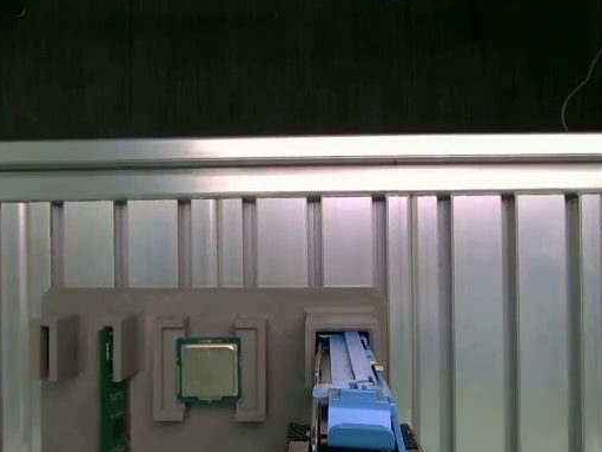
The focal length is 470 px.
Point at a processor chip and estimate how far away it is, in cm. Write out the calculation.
Position in the image: (206, 360)
Edge pixels: (208, 338), (208, 401)
Size in the image = 401 - 338 = 63 px
True size ~ 3.6 cm
Distance from the camera = focal length * true size / size in the image = 470 * 3.6 / 63 = 26.9 cm
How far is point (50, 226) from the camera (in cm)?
28.3
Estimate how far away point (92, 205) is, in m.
0.284
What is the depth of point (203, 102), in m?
1.072
